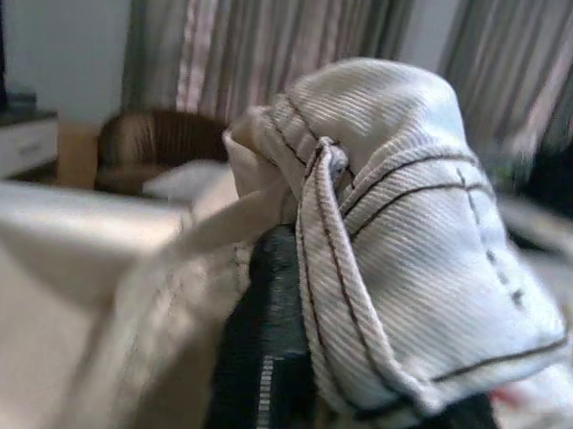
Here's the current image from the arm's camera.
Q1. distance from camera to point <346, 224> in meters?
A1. Approximately 0.066 m

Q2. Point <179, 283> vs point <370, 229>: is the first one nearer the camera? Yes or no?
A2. No

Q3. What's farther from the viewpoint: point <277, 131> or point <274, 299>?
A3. Point <277, 131>

